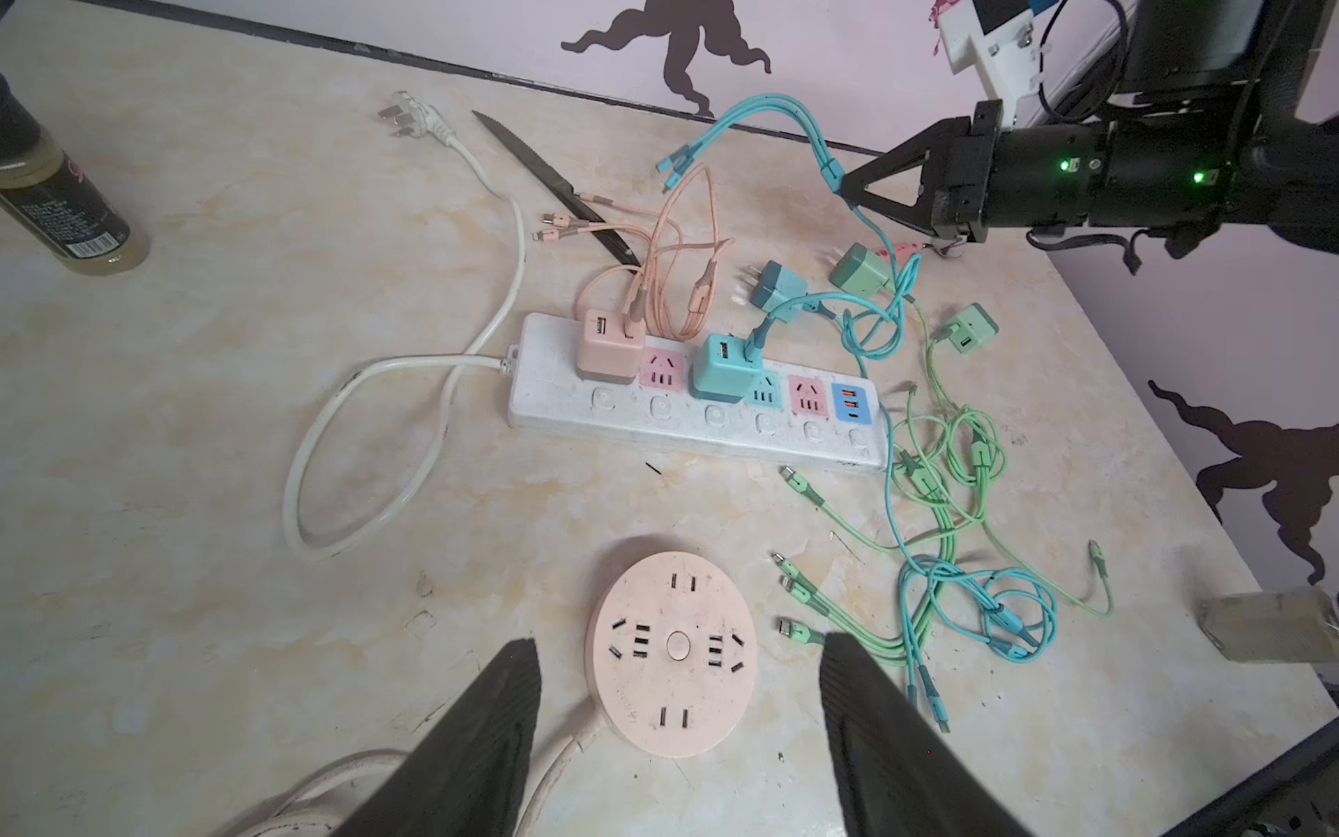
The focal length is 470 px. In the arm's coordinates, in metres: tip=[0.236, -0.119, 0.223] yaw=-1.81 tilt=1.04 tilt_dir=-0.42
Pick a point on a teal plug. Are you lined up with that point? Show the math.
Teal plug: pixel (722, 376)
Spot straight below the gripper: (568, 689)
Offset right in the picture ≈ 0.078 m
Offset up in the picture ≈ 0.175 m
Picture right, in the arm's axes = (cos(yaw), sin(yaw)) = (cos(-1.81), sin(-1.81)) = (-0.237, -0.972)
Picture up, in the arm's axes = (-sin(yaw), cos(yaw)) = (0.972, -0.237)
Move = offset right × picture right + offset up × picture up = 0.078 × (-0.237, -0.972) + 0.175 × (0.972, -0.237) = (0.152, -0.117) m
Target = tip + move = (0.236, -0.119) + (0.152, -0.117) = (0.388, -0.236) m
Length of the move = √(0.152² + (-0.117)²) = 0.192 m
Lined up (within 0.02 m)? 0.192 ≥ 0.02, so no
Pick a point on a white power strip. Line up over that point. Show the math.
White power strip: pixel (806, 420)
Spot straight below the gripper: (568, 689)
Offset right in the picture ≈ 0.164 m
Offset up in the picture ≈ 0.176 m
Picture right, in the arm's axes = (cos(yaw), sin(yaw)) = (cos(-1.81), sin(-1.81)) = (-0.237, -0.972)
Picture up, in the arm's axes = (-sin(yaw), cos(yaw)) = (0.972, -0.237)
Move = offset right × picture right + offset up × picture up = 0.164 × (-0.237, -0.972) + 0.176 × (0.972, -0.237) = (0.132, -0.201) m
Target = tip + move = (0.236, -0.119) + (0.132, -0.201) = (0.368, -0.320) m
Length of the move = √(0.132² + (-0.201)²) = 0.240 m
Already lined up (within 0.02 m)? 0.240 ≥ 0.02, so no
